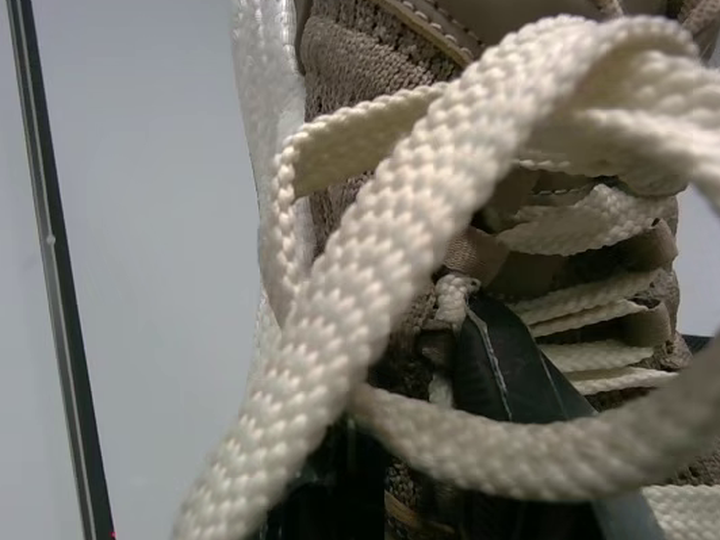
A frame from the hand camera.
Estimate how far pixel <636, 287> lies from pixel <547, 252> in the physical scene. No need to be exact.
They're about 2 cm apart.
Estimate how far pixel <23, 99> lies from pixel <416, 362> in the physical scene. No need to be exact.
They're about 82 cm apart.
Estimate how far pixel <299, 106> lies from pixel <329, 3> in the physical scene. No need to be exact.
They're about 2 cm apart.
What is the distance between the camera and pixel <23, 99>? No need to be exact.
I'd estimate 71 cm.
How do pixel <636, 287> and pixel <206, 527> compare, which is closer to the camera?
Pixel <206, 527>, it seems.
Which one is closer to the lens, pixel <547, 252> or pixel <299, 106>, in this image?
I'd say pixel <547, 252>.
